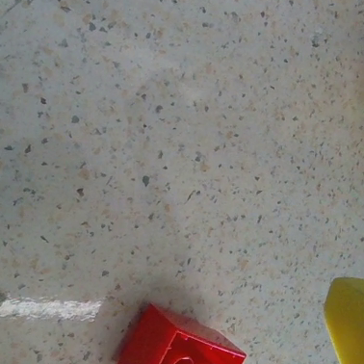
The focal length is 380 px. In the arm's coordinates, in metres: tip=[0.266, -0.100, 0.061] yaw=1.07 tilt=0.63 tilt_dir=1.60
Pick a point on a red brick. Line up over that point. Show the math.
Red brick: pixel (178, 363)
Spot straight below the gripper: (65, 232)
Offset right in the picture ≈ 0.040 m
Offset up in the picture ≈ -0.058 m
Picture right, in the arm's axes = (cos(yaw), sin(yaw)) = (cos(1.07), sin(1.07)) = (0.480, 0.877)
Picture up, in the arm's axes = (-sin(yaw), cos(yaw)) = (-0.877, 0.480)
Move = offset right · picture right + offset up · picture up = 0.040 · (0.480, 0.877) + (-0.058) · (-0.877, 0.480) = (0.070, 0.007) m
Target = tip + move = (0.266, -0.100) + (0.070, 0.007) = (0.336, -0.093) m
Length of the move = √(0.070² + 0.007²) = 0.070 m
Lined up before moving (within 0.02 m)? 0.070 ≥ 0.02, so no
